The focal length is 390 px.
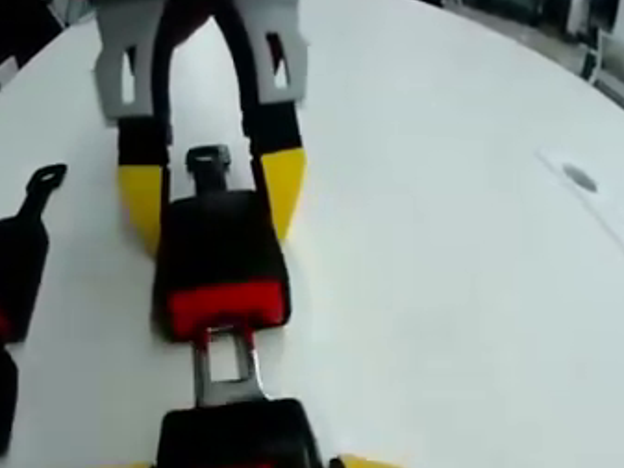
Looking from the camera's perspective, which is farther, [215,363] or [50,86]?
[50,86]

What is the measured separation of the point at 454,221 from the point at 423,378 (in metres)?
0.110

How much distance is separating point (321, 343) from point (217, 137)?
0.595 ft

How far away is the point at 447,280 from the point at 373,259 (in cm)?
3.9

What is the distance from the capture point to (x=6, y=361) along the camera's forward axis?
0.373 feet

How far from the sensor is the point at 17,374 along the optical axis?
0.120 metres

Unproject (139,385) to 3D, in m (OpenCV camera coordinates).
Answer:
(-0.065, 0.058, 0.130)

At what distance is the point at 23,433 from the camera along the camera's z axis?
0.104m

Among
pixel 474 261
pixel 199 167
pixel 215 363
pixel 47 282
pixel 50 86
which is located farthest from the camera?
pixel 50 86

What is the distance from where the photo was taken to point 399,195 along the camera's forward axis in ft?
0.781

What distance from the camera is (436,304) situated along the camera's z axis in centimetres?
17.6

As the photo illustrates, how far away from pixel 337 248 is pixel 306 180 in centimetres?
6.1

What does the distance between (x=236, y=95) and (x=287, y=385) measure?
280 millimetres

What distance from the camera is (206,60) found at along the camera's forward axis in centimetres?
43.0

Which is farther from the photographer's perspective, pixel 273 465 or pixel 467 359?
pixel 467 359

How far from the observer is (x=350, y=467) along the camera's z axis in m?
0.095

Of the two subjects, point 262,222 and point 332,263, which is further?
point 332,263

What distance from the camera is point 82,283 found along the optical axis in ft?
0.538

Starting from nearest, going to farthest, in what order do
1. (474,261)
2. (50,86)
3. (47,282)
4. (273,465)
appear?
(273,465), (47,282), (474,261), (50,86)

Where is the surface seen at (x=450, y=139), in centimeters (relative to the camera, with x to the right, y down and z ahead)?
(11.9, -8.1, 31.1)

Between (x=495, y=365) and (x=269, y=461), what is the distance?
111mm

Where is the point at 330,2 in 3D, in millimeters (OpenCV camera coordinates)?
(78, -606, 896)

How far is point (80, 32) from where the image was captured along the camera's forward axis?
676 millimetres
